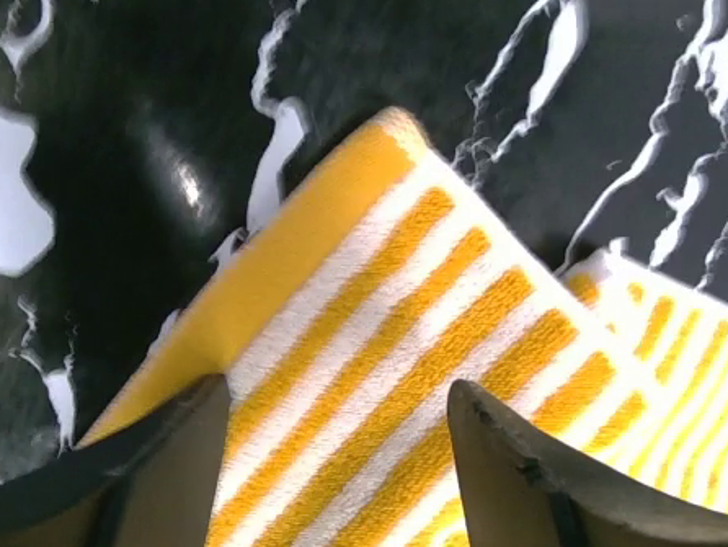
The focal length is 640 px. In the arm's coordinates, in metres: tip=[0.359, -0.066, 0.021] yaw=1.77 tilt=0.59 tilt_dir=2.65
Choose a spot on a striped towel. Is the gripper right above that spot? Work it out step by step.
Striped towel: pixel (386, 291)
Where the gripper would land: (332, 393)
Offset right in the image ≈ 0.014 m
Offset up in the image ≈ 0.023 m
Image right, in the arm's axes = (cos(yaw), sin(yaw)) = (cos(1.77), sin(1.77)) = (-0.198, 0.980)
Image up, in the arm's axes = (-sin(yaw), cos(yaw)) = (-0.980, -0.198)
Move = offset right × image right + offset up × image up = 0.014 × (-0.198, 0.980) + 0.023 × (-0.980, -0.198) = (-0.025, 0.009) m
Goal = tip + move = (0.359, -0.066) + (-0.025, 0.009) = (0.334, -0.057) m
Length of the move = √((-0.025)² + 0.009²) = 0.027 m
Lined up (within 0.02 m)? 0.027 ≥ 0.02, so no
